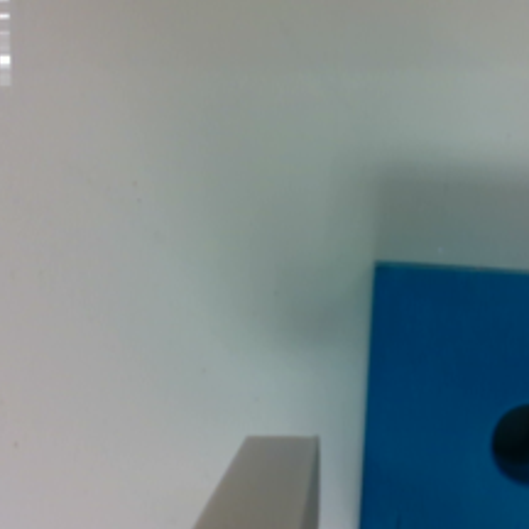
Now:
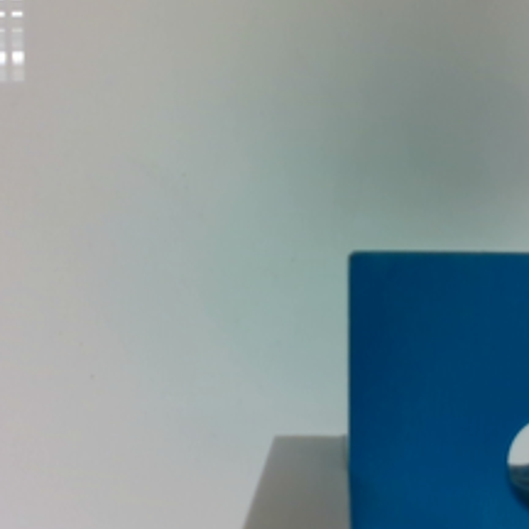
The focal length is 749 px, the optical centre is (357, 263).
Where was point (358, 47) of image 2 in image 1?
[357, 23]
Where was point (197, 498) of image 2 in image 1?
out of view
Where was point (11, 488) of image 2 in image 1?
out of view
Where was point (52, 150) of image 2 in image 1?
out of view
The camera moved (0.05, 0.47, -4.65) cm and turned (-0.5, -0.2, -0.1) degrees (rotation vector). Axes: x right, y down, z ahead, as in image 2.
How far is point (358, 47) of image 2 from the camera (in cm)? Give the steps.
Match in image 1: (357, 23)
Lens distortion: small
Corrected for the turn = (357, 23) rotated by (0.5, 0.2, 0.1) degrees = (360, 16)
Disparity in y = 16 - 47 = -31 px
Pixels from centre = 16 - 263 = -247 px
Depth = (focal length · move down - pixels from centre · move ahead) / disparity = (749 · 0.47 - (-247) · (-4.65)) / (-31) = (352.03 - 1148.55) / (-31) = -796.52 / (-31) = 25.7 cm
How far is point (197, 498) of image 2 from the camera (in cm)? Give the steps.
Match in image 1: out of view, so can't triangulate
Depth by eye ≈ 26.0 cm
